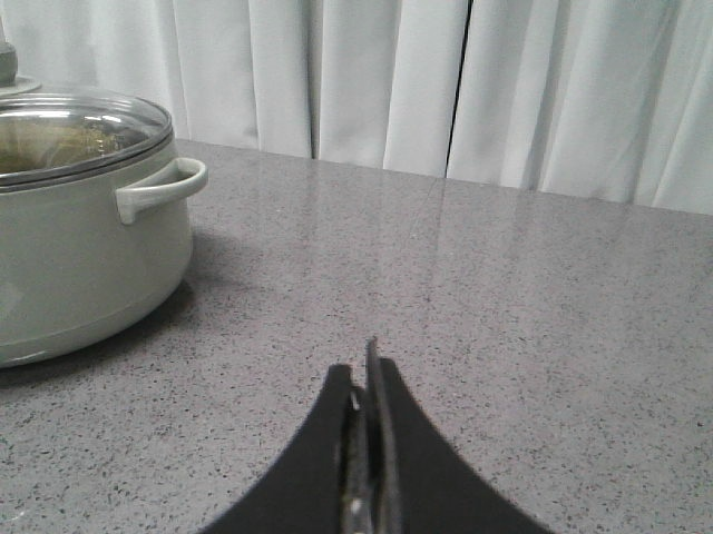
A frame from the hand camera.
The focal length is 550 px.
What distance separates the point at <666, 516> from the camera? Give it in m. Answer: I'd estimate 0.300m.
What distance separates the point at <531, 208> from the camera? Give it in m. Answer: I'd estimate 0.679m.
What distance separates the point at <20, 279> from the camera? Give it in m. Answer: I'd estimate 0.330m.
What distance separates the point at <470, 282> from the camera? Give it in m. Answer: I'd estimate 0.513m.
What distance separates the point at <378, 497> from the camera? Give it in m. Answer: I'd estimate 0.088m.
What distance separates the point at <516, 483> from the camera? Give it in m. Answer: I'd estimate 0.315m.
